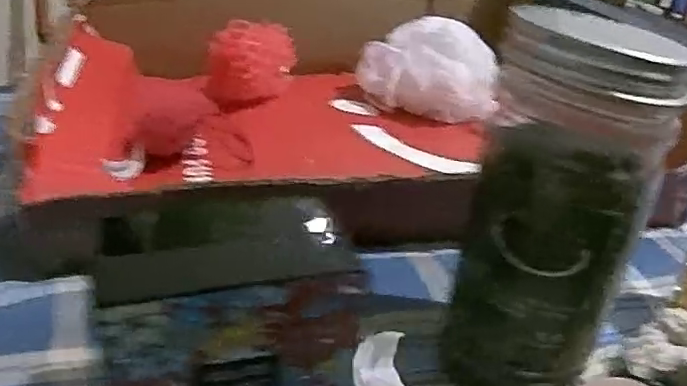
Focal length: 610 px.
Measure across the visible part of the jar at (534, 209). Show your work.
True span: about 5.1 cm
Opposite edges: (474, 197), (640, 232)
Span in the image = sqrt((640 - 474)^2 + (232 - 197)^2) = 170 px
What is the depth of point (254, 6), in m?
0.420
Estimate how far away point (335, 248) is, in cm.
15.4
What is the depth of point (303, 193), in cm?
23.3
